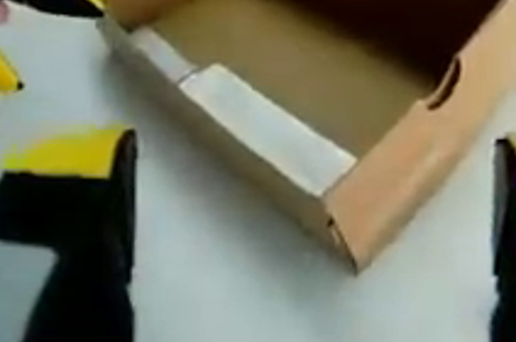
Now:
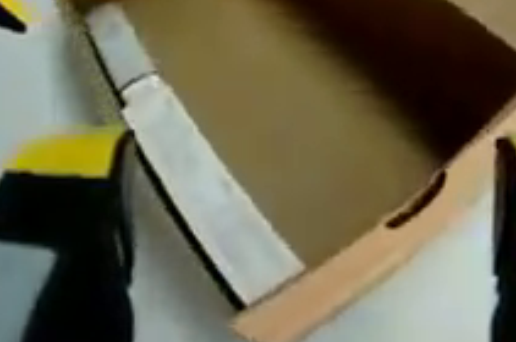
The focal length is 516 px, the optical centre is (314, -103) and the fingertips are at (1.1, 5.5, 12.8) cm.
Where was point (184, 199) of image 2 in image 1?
[249, 135]
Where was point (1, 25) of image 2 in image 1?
[84, 16]
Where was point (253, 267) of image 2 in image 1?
[317, 169]
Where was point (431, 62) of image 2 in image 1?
[431, 15]
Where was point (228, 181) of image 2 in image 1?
[284, 116]
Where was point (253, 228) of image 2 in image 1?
[311, 144]
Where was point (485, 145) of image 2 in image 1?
[484, 43]
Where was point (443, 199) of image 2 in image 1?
[463, 87]
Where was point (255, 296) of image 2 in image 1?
[325, 187]
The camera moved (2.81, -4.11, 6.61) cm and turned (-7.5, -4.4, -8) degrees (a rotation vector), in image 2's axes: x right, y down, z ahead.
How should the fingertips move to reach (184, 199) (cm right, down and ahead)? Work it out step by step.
In image 1: (249, 135)
Lens distortion: too large to triangulate
Estimated depth ≈ 18.1 cm
Right of the camera ≈ -5.3 cm
Down from the camera ≈ 12.4 cm
From the fingertips = (right, down, depth) - fingertips = (-5.3, 12.4, 18.1) - (1.1, 5.5, 12.8) = (-6.4, 6.9, 5.3) cm
Would closing now pinch that exact spot? no
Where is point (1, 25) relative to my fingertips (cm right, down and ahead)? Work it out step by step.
In image 1: (84, 16)
Lens distortion: too large to triangulate
Estimated depth ≈ 20.2 cm
Right of the camera ≈ -14.5 cm
Down from the camera ≈ 5.9 cm
From the fingertips = (right, down, depth) - fingertips = (-14.5, 5.9, 20.2) - (1.1, 5.5, 12.8) = (-15.6, 0.4, 7.4) cm
Would closing now pinch that exact spot? no
